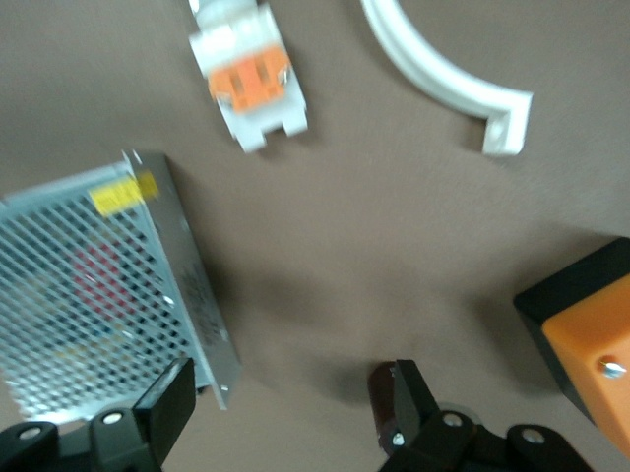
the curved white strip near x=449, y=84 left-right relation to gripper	Right.
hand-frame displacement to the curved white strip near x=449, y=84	Right 6.6 cm; up 12.8 cm; forward 0.7 cm.
